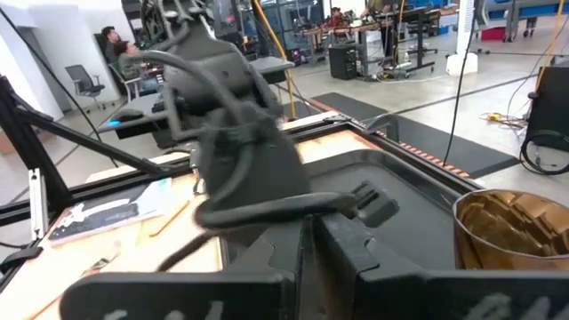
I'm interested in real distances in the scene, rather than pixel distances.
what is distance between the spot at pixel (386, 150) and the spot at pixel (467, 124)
2403 mm
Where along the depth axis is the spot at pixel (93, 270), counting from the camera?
448 mm
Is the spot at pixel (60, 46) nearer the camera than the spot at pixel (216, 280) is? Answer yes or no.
No
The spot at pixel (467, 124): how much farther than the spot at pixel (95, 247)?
2035 mm
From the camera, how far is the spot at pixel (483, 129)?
2401 mm
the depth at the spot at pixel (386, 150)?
623 mm
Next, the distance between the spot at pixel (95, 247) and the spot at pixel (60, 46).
5842 mm
